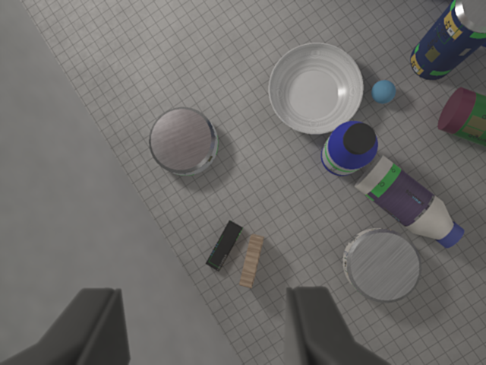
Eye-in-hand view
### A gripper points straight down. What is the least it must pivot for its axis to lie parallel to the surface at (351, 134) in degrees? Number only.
90

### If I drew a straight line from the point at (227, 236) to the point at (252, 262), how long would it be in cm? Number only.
5.3

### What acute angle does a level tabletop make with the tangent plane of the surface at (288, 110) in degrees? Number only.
31

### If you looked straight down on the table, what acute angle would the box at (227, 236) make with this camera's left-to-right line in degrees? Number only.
61

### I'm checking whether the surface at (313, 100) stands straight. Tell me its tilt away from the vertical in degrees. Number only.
90

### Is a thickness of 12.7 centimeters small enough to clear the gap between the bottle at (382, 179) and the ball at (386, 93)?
Nope

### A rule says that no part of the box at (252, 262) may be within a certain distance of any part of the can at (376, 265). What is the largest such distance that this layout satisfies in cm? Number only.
10.1

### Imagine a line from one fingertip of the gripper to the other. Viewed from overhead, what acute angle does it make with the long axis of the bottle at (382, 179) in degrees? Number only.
41

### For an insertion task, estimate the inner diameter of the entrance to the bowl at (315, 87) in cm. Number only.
11.3

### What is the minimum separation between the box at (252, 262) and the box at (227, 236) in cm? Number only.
1.4

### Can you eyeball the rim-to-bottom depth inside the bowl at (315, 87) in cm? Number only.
2.6

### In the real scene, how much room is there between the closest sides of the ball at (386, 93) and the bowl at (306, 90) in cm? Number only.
1.6

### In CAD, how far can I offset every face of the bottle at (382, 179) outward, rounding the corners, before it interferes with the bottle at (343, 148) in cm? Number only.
1.0

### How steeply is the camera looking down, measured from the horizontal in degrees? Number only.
83

